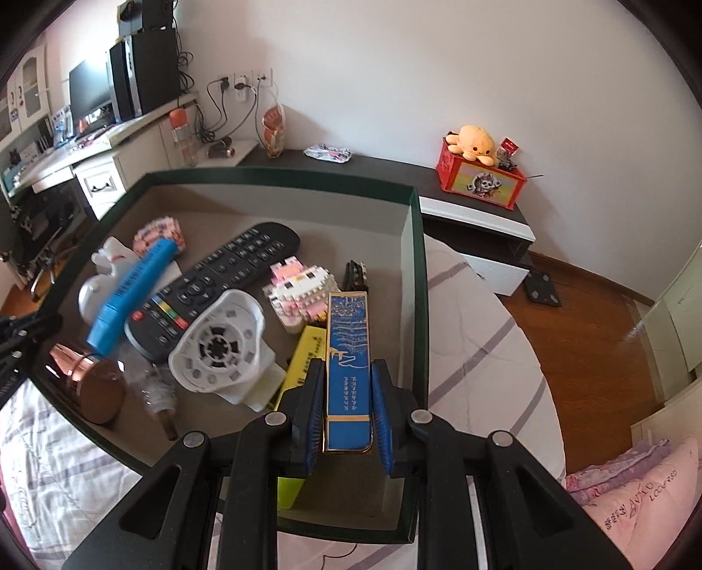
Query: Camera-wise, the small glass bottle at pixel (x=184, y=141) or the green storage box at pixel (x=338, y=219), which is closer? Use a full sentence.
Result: For the small glass bottle at pixel (x=184, y=141) versus the green storage box at pixel (x=338, y=219), closer to the camera is the green storage box.
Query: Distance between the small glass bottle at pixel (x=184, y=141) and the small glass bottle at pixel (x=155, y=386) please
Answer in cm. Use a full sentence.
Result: From the small glass bottle at pixel (x=184, y=141) to the small glass bottle at pixel (x=155, y=386) it is 105.9 centimetres.
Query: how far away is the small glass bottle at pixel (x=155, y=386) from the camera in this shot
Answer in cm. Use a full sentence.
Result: The distance between the lens and the small glass bottle at pixel (x=155, y=386) is 12.4 centimetres.
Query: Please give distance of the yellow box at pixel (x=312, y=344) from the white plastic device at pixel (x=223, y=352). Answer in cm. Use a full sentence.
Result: The yellow box at pixel (x=312, y=344) and the white plastic device at pixel (x=223, y=352) sit about 4.9 centimetres from each other.
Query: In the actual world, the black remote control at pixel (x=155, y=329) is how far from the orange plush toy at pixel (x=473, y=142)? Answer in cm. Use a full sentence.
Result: From the black remote control at pixel (x=155, y=329) to the orange plush toy at pixel (x=473, y=142) it is 103.4 centimetres.
